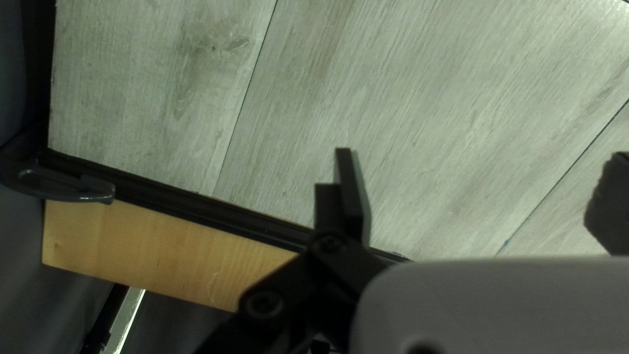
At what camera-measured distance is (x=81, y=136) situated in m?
0.373

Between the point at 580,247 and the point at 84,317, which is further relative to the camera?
the point at 84,317

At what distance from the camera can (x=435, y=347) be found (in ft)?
0.226

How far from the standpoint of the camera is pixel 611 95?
1.182 feet

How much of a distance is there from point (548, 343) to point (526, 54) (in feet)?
1.076

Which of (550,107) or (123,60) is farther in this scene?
(550,107)

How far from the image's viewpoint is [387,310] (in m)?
0.074

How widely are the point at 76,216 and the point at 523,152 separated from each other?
44.6 cm

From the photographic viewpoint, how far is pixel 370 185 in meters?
0.408

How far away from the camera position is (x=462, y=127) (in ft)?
1.231

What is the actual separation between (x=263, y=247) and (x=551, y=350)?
1.311 ft

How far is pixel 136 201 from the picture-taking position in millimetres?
397

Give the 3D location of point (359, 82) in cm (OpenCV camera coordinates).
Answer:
(3.8, -8.0, 35.0)

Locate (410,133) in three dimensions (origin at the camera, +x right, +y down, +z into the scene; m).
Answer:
(0.086, -0.040, 0.377)

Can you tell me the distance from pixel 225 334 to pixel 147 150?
32.4 cm

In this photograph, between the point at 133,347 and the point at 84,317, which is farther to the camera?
the point at 133,347

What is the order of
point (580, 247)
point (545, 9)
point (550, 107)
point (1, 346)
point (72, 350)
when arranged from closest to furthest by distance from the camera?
1. point (545, 9)
2. point (550, 107)
3. point (1, 346)
4. point (580, 247)
5. point (72, 350)

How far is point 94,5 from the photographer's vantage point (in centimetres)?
31.3

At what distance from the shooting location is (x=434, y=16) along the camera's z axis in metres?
0.322

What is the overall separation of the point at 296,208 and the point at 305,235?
0.104ft

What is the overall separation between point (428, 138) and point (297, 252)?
0.180m

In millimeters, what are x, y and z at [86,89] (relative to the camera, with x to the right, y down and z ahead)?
(-194, -75, 349)

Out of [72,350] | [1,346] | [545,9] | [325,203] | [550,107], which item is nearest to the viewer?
[325,203]
